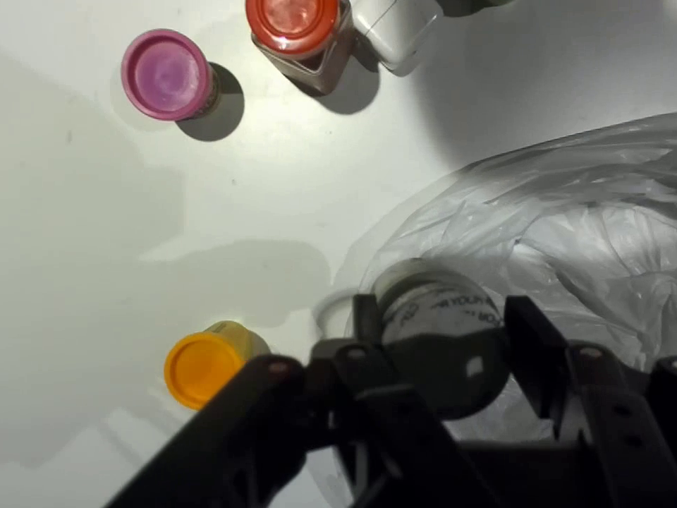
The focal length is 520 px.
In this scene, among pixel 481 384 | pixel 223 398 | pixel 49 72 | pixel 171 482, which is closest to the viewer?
pixel 171 482

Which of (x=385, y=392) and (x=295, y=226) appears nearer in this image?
(x=385, y=392)

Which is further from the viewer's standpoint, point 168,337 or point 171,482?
point 168,337

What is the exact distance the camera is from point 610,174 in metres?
0.304

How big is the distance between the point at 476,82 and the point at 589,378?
0.900 feet

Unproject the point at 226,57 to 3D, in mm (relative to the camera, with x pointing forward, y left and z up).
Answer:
(354, 76, 133)

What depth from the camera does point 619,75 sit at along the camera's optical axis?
336 millimetres

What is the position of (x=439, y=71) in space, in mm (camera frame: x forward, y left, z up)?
(345, -68, 122)

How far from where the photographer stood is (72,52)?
362 mm

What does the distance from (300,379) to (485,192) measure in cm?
23.0

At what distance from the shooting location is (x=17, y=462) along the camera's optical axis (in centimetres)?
41.7

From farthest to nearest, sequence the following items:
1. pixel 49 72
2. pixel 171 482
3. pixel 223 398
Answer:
1. pixel 49 72
2. pixel 223 398
3. pixel 171 482

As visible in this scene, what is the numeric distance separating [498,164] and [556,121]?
52mm

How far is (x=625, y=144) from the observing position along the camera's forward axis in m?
0.322

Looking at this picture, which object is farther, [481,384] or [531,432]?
[531,432]

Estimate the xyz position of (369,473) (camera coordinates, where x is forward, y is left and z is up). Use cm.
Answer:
(10.1, -0.6, -4.3)

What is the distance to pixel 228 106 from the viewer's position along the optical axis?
35.9 centimetres

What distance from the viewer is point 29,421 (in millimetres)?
410

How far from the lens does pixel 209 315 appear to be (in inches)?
15.12

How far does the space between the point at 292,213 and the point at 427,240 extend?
10.3cm

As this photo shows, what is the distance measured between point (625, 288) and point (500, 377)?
0.245 m

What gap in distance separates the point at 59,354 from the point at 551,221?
37.4 cm

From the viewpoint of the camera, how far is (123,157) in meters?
0.370
